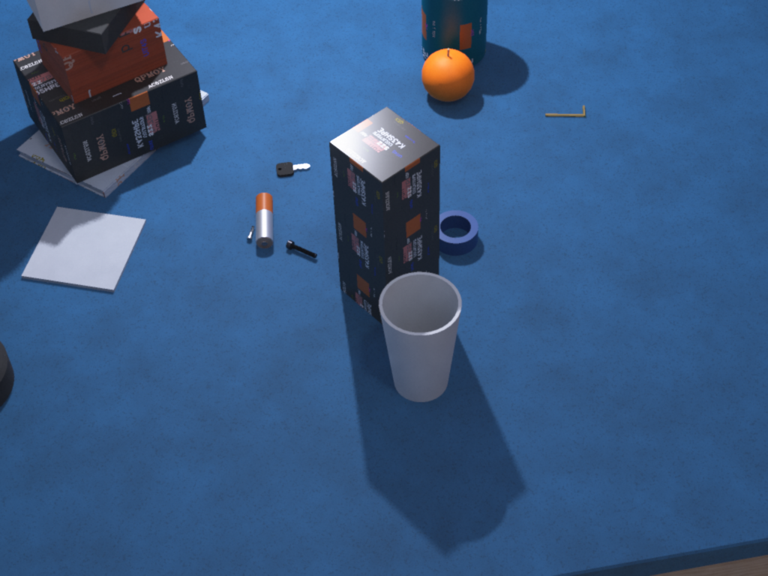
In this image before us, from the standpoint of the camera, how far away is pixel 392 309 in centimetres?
122.4

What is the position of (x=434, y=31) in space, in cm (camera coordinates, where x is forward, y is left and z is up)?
(152.9, -5.8, 29.3)

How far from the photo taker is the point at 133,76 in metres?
1.429

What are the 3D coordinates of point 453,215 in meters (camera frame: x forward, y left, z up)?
(1.390, -0.072, 0.075)

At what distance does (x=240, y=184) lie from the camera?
1.456 meters

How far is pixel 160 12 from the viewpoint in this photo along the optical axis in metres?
1.656

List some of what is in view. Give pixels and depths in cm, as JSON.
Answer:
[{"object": "tile", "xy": [85, 249], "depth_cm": 139.3}]

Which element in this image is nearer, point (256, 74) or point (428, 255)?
point (428, 255)

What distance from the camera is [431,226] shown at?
1263 millimetres

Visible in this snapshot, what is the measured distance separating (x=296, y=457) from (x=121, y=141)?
43.4 centimetres

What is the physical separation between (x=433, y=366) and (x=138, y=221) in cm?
39.5

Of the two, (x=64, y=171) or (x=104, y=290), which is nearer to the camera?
(x=104, y=290)

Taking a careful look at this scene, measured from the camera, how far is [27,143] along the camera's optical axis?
149.2 centimetres

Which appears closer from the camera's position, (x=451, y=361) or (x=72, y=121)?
(x=451, y=361)

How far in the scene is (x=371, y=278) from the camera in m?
1.283

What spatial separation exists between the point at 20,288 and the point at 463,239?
456 mm

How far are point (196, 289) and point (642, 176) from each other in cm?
49.5

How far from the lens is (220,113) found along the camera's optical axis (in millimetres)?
1531
